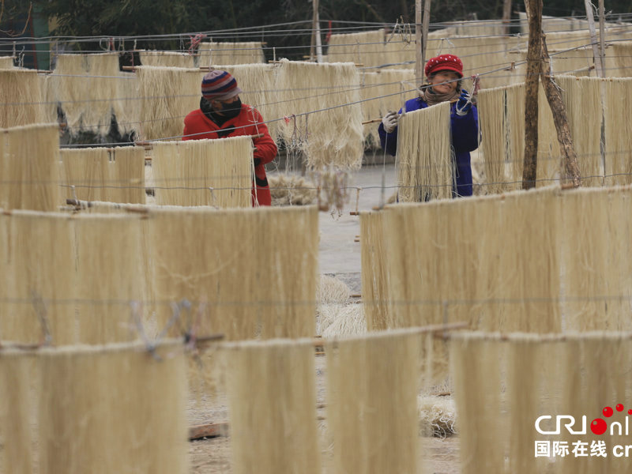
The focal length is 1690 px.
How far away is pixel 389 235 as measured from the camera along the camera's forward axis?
24.6ft

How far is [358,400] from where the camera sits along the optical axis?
591cm

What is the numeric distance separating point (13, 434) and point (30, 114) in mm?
9932

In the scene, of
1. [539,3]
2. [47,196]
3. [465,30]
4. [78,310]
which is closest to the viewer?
[78,310]

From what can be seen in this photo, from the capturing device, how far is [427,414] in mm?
9417

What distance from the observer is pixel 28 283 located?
22.8 feet

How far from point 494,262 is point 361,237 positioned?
1204 mm

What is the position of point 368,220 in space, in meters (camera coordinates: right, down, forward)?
(0.26, -0.08, 8.33)

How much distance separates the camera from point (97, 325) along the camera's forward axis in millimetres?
6894

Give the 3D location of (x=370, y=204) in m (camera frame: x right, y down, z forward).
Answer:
(0.85, -0.51, 26.45)

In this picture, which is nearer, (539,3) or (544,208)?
(544,208)

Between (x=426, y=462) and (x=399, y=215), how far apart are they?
64.3 inches

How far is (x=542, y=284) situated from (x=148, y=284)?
177cm

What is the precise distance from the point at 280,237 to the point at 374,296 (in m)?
1.56

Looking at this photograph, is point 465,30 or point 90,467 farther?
point 465,30

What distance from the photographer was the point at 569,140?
36.6 feet

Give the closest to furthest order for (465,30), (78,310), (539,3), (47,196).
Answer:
(78,310)
(47,196)
(539,3)
(465,30)

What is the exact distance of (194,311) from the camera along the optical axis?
6809mm

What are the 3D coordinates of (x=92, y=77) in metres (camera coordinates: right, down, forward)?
(-3.54, -2.54, 26.84)

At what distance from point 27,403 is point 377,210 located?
2.66m

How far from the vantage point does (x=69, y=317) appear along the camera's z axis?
7.07m

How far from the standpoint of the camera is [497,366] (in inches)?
232

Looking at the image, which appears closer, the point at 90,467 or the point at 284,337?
the point at 90,467
